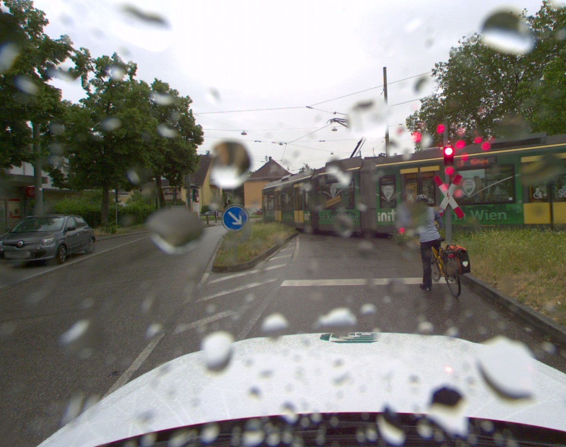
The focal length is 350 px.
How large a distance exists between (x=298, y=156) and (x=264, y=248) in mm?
3487

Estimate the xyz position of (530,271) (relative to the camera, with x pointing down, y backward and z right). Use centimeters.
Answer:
(86, -561, 443)

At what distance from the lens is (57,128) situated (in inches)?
922

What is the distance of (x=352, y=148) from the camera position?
16.1m

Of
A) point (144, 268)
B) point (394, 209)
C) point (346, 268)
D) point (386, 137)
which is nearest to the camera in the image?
point (346, 268)

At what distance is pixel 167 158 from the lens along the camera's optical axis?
3353 cm

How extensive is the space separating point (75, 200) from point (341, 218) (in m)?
25.9

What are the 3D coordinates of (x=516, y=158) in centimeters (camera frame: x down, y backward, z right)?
(-203, -987, 747)

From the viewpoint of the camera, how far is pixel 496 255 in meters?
6.55

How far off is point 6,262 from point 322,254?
9177mm

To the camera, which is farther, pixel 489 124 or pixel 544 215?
pixel 489 124

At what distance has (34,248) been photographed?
1194cm

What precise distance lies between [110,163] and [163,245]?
16978 mm

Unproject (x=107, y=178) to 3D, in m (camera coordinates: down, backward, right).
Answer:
(-2.89, -24.01, -10.64)

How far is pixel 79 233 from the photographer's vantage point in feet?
45.7

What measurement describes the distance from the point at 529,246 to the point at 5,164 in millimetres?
21184

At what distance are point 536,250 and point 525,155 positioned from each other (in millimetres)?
5478

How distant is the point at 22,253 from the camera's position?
11.8 metres

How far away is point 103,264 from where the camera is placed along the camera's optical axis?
470 inches

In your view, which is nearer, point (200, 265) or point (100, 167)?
point (200, 265)

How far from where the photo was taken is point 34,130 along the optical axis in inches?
774

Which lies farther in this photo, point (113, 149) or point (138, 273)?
point (113, 149)

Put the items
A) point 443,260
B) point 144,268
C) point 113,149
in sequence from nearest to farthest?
point 443,260, point 144,268, point 113,149
